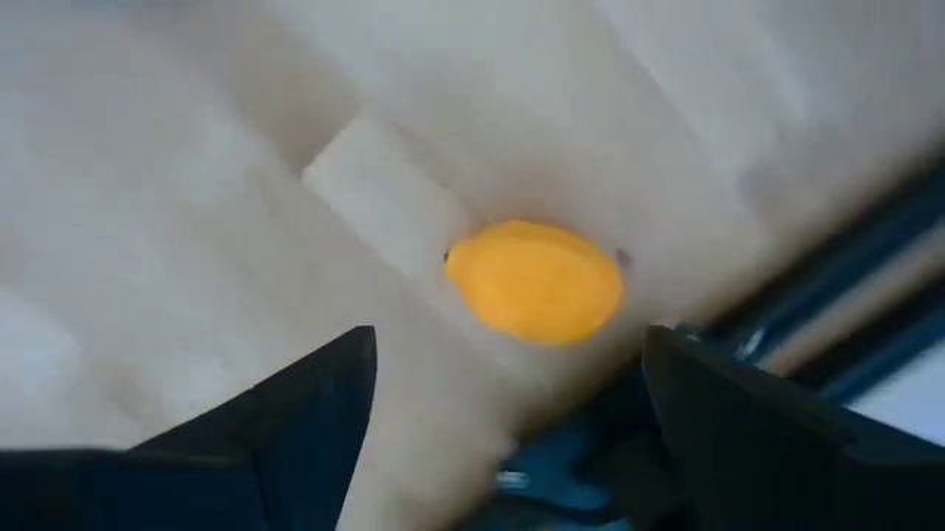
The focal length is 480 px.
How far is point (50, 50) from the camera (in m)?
0.190
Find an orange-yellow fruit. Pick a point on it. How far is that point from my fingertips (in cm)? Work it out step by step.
Where the fingertips would meet: at (516, 344), depth ≈ 10.9 cm
Orange-yellow fruit: at (535, 283), depth ≈ 18.2 cm
Forward = object depth - fingertip depth = 18.2 - 10.9 = 7.3 cm
Right of the fingertips ≈ 1.4 cm
Down from the fingertips ≈ -1.0 cm
Total distance = √(forward² + right² + down²) = √(7.3² + 1.4² + (-1.0)²) = 7.5 cm
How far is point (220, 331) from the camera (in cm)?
23.3
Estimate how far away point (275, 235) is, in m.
0.217
